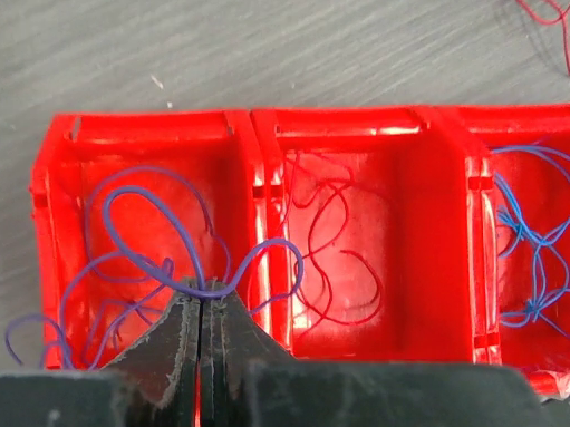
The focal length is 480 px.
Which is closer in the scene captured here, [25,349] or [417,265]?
[25,349]

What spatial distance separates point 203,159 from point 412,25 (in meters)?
0.184

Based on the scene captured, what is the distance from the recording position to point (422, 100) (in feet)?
1.213

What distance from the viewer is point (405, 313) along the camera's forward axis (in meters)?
0.356

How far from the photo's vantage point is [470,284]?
0.286 metres

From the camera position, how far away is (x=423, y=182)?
0.328m

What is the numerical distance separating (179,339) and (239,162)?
0.190 m

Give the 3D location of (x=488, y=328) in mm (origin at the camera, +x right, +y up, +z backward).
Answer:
(113, -65, -287)

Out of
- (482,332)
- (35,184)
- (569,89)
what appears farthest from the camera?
(569,89)

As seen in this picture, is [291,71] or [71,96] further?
[291,71]

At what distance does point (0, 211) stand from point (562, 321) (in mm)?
394

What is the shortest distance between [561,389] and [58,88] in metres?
0.360

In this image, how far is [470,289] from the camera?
28.6 centimetres

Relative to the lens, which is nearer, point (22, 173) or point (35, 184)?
point (35, 184)

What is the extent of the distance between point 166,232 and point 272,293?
0.102 m

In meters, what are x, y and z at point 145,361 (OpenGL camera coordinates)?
(-0.024, -0.026, -0.080)

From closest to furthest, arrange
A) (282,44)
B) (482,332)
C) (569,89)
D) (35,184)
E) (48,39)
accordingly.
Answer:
(35,184), (482,332), (48,39), (282,44), (569,89)

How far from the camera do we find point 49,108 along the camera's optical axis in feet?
1.004

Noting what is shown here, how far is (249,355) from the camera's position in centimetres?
8.6

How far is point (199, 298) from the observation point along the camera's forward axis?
4.76 inches

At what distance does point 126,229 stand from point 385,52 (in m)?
0.223

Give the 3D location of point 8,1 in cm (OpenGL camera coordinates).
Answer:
(-18.4, 14.2, -30.2)

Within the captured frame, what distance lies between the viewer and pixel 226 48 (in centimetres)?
33.6
